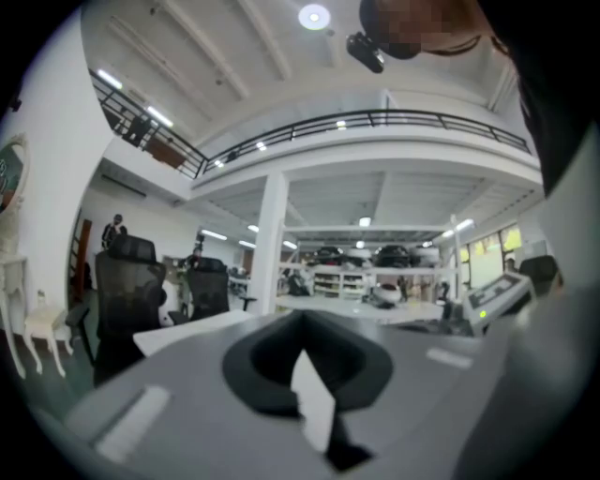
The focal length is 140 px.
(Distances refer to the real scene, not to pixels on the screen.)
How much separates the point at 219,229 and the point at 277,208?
4.396 metres

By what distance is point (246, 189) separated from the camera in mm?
2258

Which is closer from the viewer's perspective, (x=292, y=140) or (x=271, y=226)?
(x=271, y=226)

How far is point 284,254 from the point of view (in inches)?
252.63

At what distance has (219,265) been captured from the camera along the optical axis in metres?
1.524

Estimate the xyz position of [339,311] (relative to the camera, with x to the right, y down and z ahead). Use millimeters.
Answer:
(363, 677, 1214)

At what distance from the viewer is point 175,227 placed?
3193 millimetres

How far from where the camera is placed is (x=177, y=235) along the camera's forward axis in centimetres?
325.2

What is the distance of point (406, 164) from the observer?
1.302 m

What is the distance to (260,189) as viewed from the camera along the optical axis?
261.6 cm

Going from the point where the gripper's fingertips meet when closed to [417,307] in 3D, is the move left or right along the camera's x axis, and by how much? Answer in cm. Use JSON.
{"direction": "right", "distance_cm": 124.7}

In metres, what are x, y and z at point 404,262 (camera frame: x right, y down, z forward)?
(0.938, 0.203, 1.107)

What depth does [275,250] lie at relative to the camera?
159.8 cm

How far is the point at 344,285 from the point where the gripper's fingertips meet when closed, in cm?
612.4

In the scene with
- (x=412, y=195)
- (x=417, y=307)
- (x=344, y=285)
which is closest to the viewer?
(x=417, y=307)

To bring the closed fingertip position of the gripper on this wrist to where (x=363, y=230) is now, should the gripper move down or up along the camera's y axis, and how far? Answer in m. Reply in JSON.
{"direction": "up", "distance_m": 0.148}

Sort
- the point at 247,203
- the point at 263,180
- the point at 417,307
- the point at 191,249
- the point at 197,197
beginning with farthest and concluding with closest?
the point at 191,249 > the point at 247,203 > the point at 197,197 > the point at 263,180 > the point at 417,307

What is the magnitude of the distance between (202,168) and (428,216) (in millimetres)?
5908

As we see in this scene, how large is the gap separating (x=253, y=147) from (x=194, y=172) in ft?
5.254

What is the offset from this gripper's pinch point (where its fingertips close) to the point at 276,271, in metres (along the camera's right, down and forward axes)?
(-0.286, 0.300, 1.423)

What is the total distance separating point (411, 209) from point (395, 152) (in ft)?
6.508

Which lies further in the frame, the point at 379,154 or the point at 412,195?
the point at 412,195

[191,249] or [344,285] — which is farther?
[344,285]

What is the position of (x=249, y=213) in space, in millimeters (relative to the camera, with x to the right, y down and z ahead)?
(-1421, -734, 3747)

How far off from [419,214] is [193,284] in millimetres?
4321

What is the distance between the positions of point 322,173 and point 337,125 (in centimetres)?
120.2

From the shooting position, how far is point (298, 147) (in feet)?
5.341
